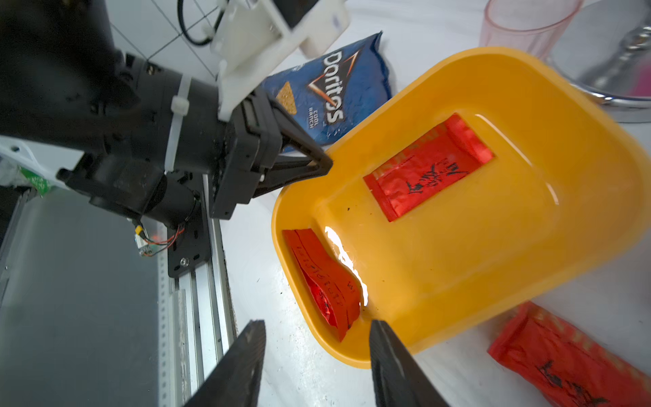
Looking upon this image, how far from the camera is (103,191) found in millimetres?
268

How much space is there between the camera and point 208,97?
0.141m

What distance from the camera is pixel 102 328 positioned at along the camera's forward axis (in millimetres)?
351

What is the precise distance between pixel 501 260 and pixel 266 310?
0.251 meters

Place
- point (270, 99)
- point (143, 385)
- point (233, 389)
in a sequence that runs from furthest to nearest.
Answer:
point (143, 385), point (270, 99), point (233, 389)

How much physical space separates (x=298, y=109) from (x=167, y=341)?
0.366 metres

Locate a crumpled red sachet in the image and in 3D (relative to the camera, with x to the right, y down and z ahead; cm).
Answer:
(327,282), at (0.9, 7.1, 22.2)

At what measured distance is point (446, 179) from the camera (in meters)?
0.223

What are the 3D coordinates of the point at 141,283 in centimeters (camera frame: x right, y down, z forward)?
(-28.1, 11.8, 36.1)

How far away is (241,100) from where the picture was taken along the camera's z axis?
0.482 feet

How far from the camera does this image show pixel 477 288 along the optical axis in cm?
19.5

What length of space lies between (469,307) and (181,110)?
0.775ft

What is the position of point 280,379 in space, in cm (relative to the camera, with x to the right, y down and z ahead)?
(-4.1, 17.5, 24.3)

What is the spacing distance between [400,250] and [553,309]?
0.129m

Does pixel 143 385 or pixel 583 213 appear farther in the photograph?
pixel 143 385

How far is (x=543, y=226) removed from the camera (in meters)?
0.199

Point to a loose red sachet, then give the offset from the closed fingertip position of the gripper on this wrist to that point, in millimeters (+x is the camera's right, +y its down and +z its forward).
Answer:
(564, 363), offset (178, 58, 71)

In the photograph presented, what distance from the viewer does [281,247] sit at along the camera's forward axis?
8.77 inches

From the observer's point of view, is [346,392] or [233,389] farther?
[346,392]
